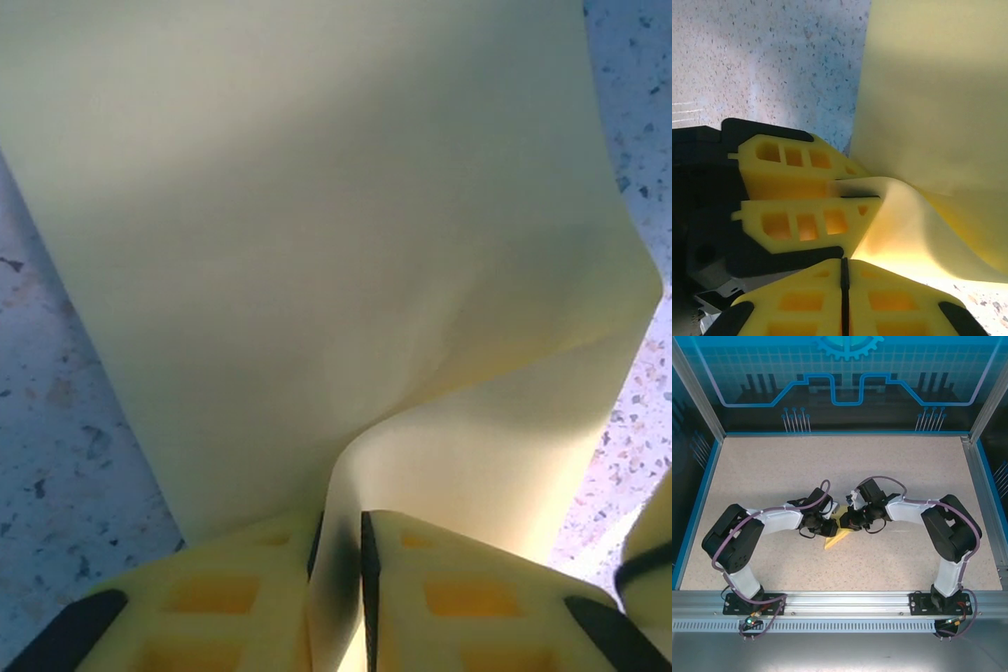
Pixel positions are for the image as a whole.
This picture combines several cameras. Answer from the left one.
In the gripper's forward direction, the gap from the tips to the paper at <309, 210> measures 17 millimetres.
